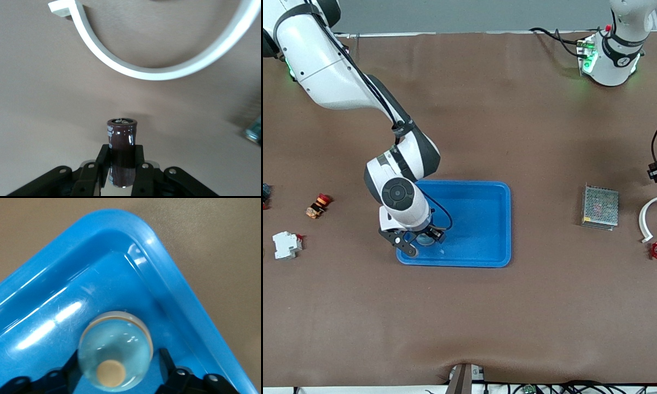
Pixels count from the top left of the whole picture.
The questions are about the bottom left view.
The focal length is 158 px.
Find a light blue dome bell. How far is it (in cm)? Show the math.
Location: (115, 350)
Opposite edges: (89, 380), (140, 329)
Apparent span = √((140 - 89)² + (380 - 329)²) = 72 px
True span ≈ 5.2 cm
Depth = focal length × true span / apparent span = 158 × 5.2 / 72 = 11.4 cm
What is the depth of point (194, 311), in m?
0.11
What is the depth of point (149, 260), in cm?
10.7
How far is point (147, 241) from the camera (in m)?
0.10
